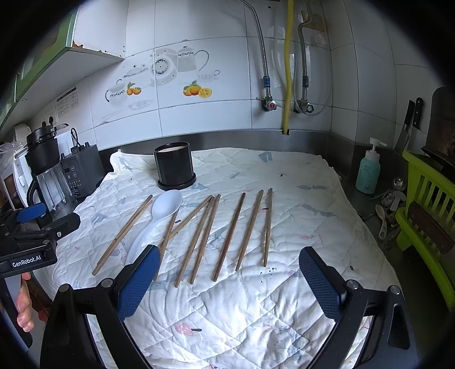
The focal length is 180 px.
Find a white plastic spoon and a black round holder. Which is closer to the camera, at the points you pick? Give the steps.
White plastic spoon: pixel (163, 210), depth ≈ 36.9 cm
Black round holder: pixel (174, 166), depth ≈ 43.2 cm
Compare the depths: 36.9 < 43.2
Closer to the camera: white plastic spoon
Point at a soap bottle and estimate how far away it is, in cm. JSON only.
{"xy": [368, 170], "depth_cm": 37.3}
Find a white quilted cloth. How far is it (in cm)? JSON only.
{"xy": [298, 199], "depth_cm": 38.3}
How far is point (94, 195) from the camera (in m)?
0.462
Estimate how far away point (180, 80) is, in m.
0.496
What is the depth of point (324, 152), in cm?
60.8
